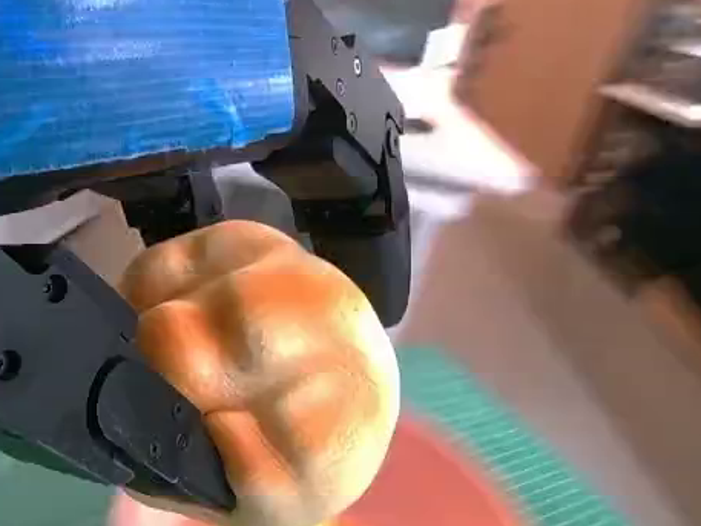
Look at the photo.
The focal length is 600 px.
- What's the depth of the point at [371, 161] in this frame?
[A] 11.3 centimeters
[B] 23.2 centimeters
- [A]
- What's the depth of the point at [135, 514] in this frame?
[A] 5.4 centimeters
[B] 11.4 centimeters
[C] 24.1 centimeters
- [C]
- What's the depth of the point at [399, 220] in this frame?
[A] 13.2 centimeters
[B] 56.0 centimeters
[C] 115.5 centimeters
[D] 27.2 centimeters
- [A]
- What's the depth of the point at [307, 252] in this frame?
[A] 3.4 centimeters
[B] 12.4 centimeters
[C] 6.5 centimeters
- [B]
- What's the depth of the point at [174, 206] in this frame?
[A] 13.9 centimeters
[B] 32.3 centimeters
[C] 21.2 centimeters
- [A]
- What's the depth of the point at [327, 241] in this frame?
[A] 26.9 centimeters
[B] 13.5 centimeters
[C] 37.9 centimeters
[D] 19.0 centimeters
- [B]
